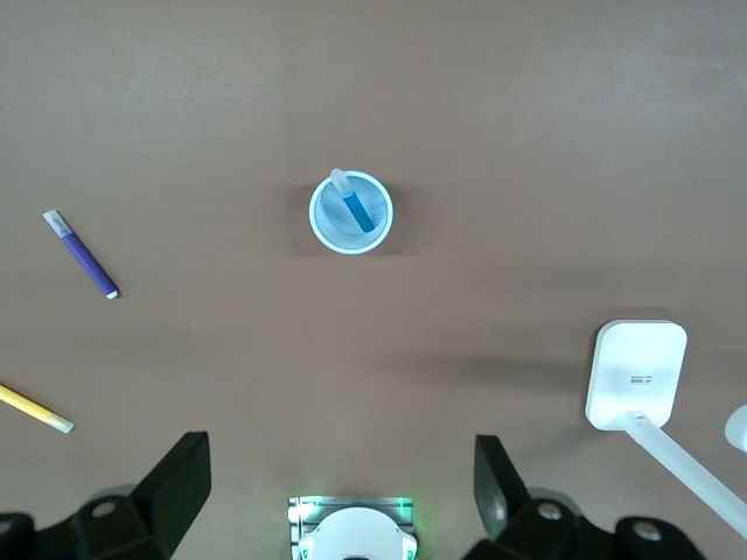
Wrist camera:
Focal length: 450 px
fingers to the blue marker at pixel [356, 207] how far
Report lengths in centimetres.
~39.0 centimetres
